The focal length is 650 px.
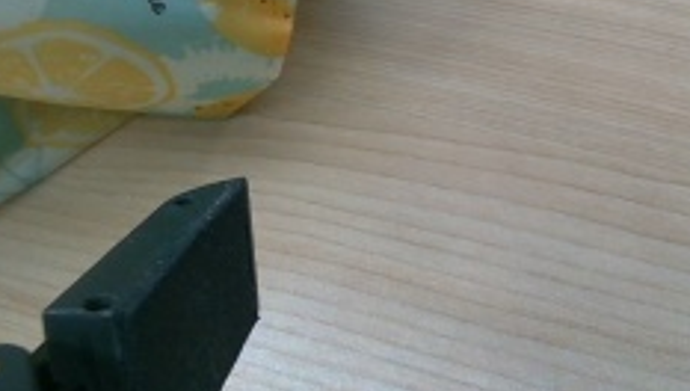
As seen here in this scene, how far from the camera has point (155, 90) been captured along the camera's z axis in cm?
18.2

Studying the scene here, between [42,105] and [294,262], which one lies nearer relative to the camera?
[294,262]

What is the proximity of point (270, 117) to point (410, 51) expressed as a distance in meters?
0.050

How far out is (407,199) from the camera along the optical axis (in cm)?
17.5

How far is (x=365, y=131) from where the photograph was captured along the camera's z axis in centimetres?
19.3

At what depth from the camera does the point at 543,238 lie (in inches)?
6.28

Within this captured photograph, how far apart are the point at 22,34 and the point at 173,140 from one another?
0.055 meters

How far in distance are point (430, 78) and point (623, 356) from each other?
0.337 feet

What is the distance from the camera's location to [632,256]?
5.96 inches

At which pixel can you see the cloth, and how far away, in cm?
(10, 7), 15.7 cm

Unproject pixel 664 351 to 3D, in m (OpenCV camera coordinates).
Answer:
(0.071, 0.035, 0.136)

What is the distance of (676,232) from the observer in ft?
0.499

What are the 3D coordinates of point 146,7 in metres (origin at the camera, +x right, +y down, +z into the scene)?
(-0.048, -0.047, 0.166)

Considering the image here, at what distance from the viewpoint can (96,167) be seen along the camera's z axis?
0.205m

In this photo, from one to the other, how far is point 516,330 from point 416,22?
117 mm

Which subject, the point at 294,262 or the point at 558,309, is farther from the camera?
the point at 294,262

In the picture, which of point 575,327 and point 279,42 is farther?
point 279,42

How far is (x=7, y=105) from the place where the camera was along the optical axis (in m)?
0.195
